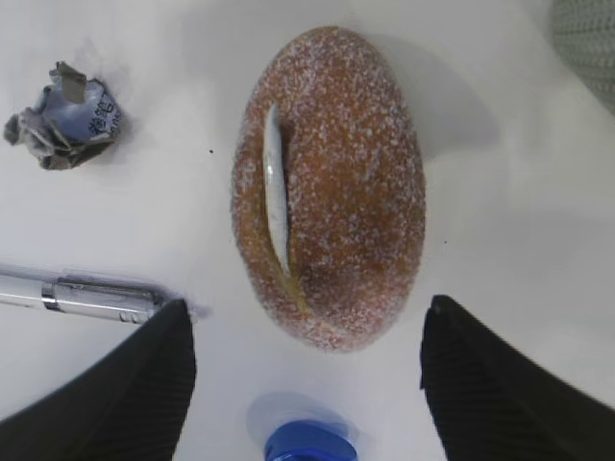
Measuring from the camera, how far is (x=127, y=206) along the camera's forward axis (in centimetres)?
19.4

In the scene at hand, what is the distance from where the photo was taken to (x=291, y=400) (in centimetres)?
21.3

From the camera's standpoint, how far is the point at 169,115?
0.18 m

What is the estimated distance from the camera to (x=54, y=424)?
0.07m

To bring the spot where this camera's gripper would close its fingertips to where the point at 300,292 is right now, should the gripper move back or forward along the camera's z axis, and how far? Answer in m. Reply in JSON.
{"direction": "forward", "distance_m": 0.026}

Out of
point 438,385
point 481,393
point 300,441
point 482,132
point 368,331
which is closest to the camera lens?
point 481,393

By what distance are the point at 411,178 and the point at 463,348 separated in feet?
0.20

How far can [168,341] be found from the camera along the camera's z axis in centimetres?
10.0

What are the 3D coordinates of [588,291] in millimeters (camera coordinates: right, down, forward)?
(116, 33, 197)

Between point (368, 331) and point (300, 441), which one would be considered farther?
point (300, 441)

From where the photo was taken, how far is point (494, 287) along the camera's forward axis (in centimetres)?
19.8

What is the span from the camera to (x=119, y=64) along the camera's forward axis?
181 mm

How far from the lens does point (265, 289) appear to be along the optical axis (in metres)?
0.15

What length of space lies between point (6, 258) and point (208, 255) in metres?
0.09

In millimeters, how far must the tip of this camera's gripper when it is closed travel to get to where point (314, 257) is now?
22

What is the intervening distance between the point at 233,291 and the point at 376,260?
8.3cm

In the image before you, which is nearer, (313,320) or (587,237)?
(313,320)

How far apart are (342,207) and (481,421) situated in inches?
2.62

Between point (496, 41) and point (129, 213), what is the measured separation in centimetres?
15.8

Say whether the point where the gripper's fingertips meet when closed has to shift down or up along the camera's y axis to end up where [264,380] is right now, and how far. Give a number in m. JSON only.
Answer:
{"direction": "down", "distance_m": 0.050}

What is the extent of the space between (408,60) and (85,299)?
0.531 ft

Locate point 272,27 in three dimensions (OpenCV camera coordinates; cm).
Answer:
(-1.4, -6.9, 17.6)

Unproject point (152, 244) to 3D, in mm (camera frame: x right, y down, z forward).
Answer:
(-66, 14, 197)

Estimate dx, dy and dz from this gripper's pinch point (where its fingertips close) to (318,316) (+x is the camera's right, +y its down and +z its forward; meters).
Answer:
(0.004, 0.008, 0.031)

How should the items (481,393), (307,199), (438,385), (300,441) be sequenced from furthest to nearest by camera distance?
(300,441) → (307,199) → (438,385) → (481,393)

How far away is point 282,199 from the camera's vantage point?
136mm
